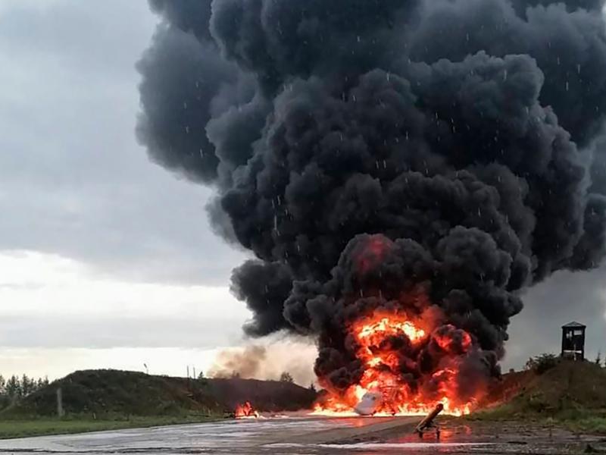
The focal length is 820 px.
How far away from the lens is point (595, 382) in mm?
61673

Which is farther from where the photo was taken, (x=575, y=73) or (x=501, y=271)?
(x=575, y=73)

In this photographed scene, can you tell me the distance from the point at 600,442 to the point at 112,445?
18557mm

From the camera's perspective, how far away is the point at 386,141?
71072 mm

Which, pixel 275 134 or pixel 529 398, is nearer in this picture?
pixel 529 398

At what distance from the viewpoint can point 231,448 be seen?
95.9ft

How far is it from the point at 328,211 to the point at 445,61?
681 inches

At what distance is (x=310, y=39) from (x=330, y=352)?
93.4ft

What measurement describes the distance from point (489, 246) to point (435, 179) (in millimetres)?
7569

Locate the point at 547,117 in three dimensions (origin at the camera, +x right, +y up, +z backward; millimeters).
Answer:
(22112, 9911, -73835)

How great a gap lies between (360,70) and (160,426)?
36987 mm

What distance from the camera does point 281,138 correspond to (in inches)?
2858

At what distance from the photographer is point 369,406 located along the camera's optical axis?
204 feet

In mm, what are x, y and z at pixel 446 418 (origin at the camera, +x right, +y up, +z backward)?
(9225, -12293, -52602)

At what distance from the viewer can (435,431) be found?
37.9 meters

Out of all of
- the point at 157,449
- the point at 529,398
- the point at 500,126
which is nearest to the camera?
the point at 157,449

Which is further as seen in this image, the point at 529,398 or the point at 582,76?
the point at 582,76

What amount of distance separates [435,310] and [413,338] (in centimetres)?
307

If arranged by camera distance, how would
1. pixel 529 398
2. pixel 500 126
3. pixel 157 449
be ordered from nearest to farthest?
pixel 157 449 < pixel 529 398 < pixel 500 126

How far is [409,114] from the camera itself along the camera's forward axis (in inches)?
2786

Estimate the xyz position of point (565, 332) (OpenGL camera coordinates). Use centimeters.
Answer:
(2248, -899, -6982)

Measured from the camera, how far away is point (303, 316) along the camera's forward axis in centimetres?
7015

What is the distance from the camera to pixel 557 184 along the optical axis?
73686 mm
